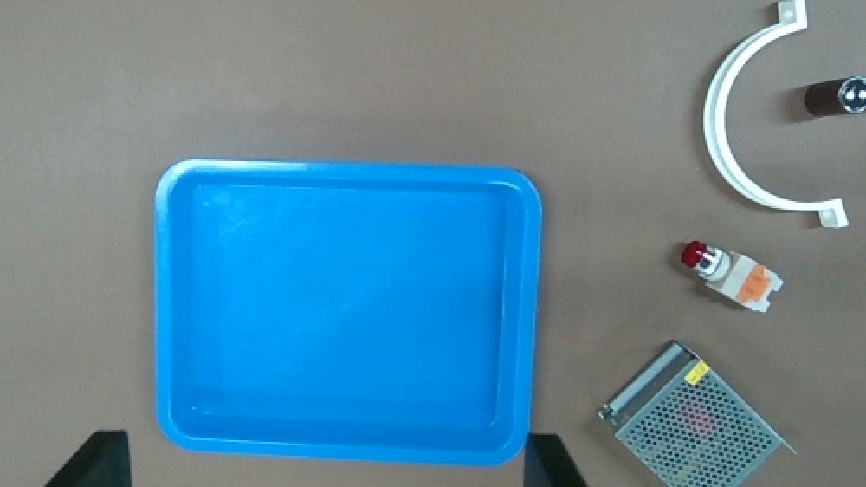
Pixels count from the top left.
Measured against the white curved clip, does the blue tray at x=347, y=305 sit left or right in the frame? Left
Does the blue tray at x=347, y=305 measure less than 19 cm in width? No
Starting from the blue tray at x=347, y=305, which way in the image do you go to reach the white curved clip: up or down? Up
